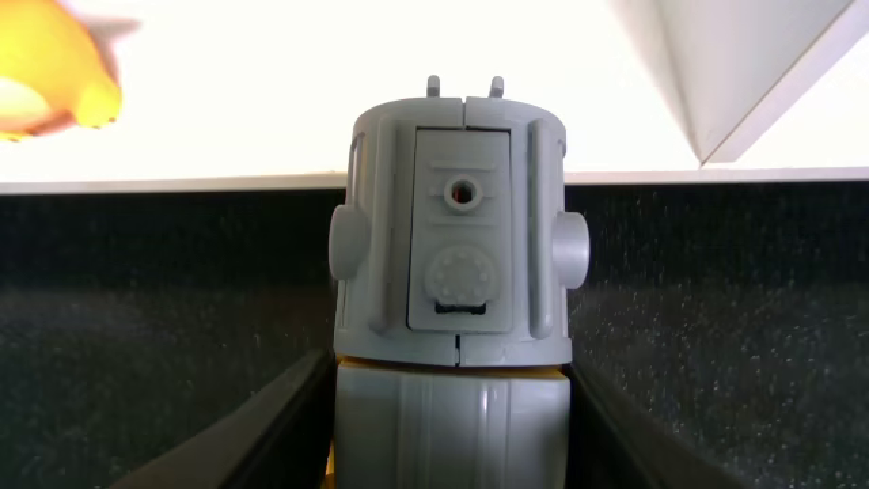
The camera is 6 inches above the shelf.
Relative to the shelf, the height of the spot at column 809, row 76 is 2 inches.
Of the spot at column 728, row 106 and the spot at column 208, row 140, the spot at column 728, row 106 is higher.
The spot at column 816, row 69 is 2 inches above the shelf.
